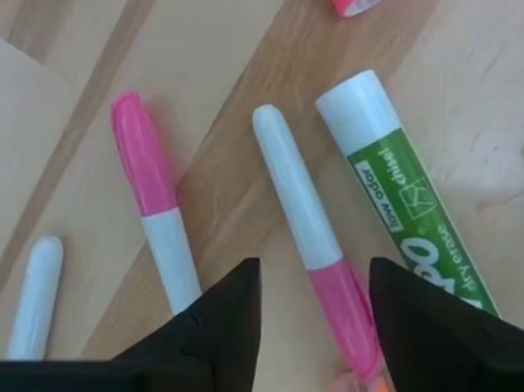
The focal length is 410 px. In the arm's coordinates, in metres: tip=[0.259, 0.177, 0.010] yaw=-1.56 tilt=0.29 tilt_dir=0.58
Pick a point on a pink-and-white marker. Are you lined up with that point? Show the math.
Pink-and-white marker: pixel (306, 243)
Where the gripper would land: (318, 259)
Gap right in the image ≈ -0.003 m
Gap up in the image ≈ 0.005 m
Image right, in the arm's axes = (cos(yaw), sin(yaw)) = (cos(-1.56), sin(-1.56)) = (0.011, -1.000)
Image up, in the arm's axes = (-sin(yaw), cos(yaw)) = (1.000, 0.011)
Move = gap right × image right + gap up × image up = -0.003 × (0.011, -1.000) + 0.005 × (1.000, 0.011) = (0.005, 0.003) m
Target = tip + move = (0.259, 0.177) + (0.005, 0.003) = (0.264, 0.180) m
Length of the move = √(0.005² + 0.003²) = 0.006 m
Lined up (within 0.02 m)? 0.006 < 0.02, so yes
